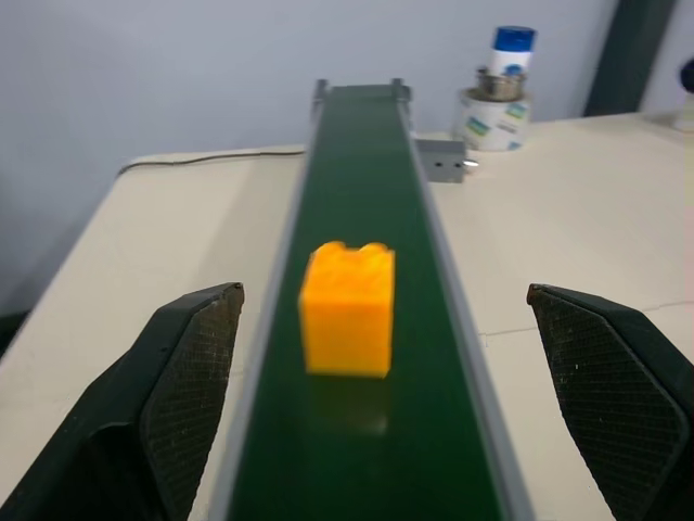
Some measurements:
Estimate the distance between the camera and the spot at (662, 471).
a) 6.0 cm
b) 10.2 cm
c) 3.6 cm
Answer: a) 6.0 cm
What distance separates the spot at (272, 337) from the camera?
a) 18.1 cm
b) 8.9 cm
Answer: a) 18.1 cm
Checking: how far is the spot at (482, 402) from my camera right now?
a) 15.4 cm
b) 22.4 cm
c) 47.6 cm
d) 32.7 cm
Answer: a) 15.4 cm
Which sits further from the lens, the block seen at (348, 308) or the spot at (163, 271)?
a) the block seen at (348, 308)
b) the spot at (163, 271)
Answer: b) the spot at (163, 271)
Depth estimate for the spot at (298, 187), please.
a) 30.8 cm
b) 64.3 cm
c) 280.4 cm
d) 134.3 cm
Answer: a) 30.8 cm
